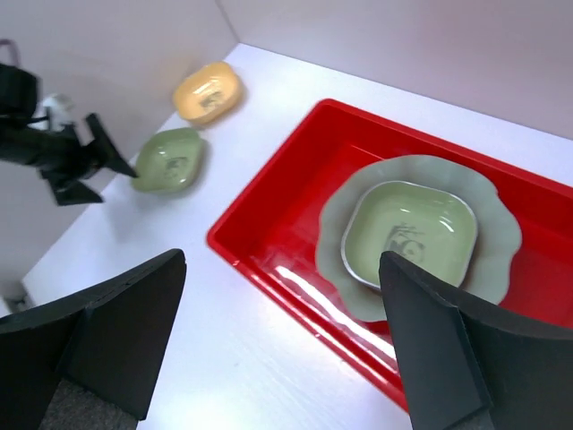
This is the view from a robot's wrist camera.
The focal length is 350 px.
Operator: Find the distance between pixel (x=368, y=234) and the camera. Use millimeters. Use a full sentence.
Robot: From the viewpoint of this photo, pixel (x=368, y=234) is 465 mm away.
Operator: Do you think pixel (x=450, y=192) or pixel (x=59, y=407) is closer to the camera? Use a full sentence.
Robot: Checking pixel (x=450, y=192) against pixel (x=59, y=407), the one with less depth is pixel (x=59, y=407).
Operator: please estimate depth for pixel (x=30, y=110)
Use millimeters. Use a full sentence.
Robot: The distance from the camera to pixel (x=30, y=110) is 463 mm.
